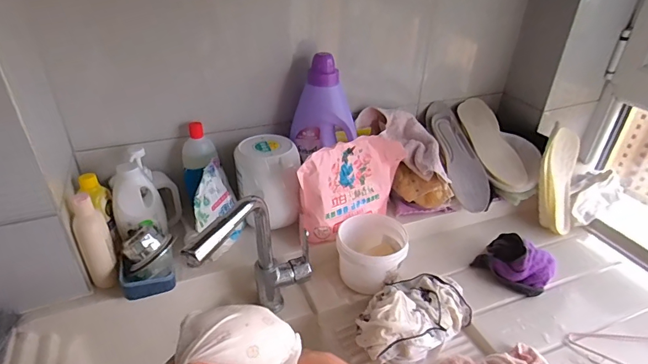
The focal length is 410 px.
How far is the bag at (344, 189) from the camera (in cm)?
77.9
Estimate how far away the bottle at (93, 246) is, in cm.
65.2
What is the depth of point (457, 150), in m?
0.92
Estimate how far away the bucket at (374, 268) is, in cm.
76.4
